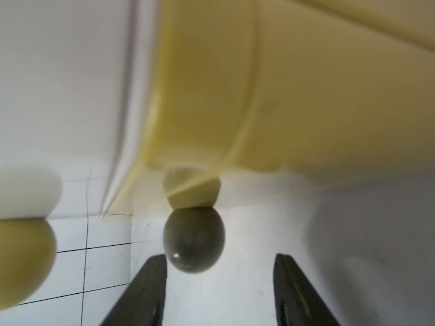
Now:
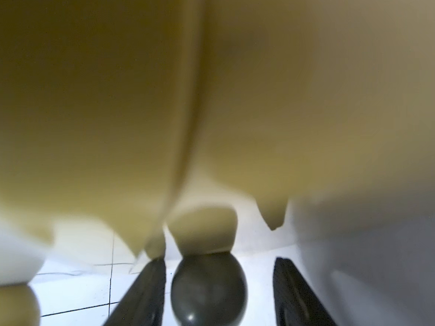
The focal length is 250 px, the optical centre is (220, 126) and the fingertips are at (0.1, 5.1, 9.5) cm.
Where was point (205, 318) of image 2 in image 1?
[190, 254]
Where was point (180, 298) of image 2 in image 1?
[170, 240]
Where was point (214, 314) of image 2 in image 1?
[197, 252]
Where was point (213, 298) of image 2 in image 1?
[196, 240]
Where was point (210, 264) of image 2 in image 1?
[196, 216]
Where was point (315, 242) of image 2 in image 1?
[293, 200]
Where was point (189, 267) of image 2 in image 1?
[178, 218]
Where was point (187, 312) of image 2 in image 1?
[175, 251]
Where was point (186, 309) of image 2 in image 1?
[175, 248]
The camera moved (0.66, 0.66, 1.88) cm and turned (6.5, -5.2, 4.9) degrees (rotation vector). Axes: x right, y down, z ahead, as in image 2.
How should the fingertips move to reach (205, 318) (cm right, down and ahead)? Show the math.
Match in image 1: (190, 254)
Lens distortion: small, but non-square pixels can throw off triangulation
Depth by eye ≈ 8.1 cm
Right of the camera ≈ -0.5 cm
Down from the camera ≈ 5.8 cm
Offset = (right, down, depth) - fingertips = (-0.5, 5.8, 8.1) - (0.1, 5.1, 9.5) = (-0.6, 0.7, -1.4) cm
Is that point where the fingertips would close? yes
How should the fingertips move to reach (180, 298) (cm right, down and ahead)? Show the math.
Match in image 1: (170, 240)
Lens distortion: small
With the camera's turn undone = (170, 240) rotated by (-6.5, 5.2, -4.9) degrees = (202, 278)
Disparity in x = 202 - 180 = 22 px
Pixels from centre = 202 - 220 = -18 px
Depth = (focal length × move right - pixels from centre × move ahead) / disparity = (250 × 0.66 - (-18) × 1.88) / 22 = (165 - (-33.84)) / 22 = 198.84 / 22 = 9.0 cm
Right of the camera ≈ -1.4 cm
Down from the camera ≈ 5.8 cm
Offset = (right, down, depth) - fingertips = (-1.4, 5.8, 9.0) - (0.1, 5.1, 9.5) = (-1.5, 0.7, -0.5) cm
Is that point where the fingertips would close? yes
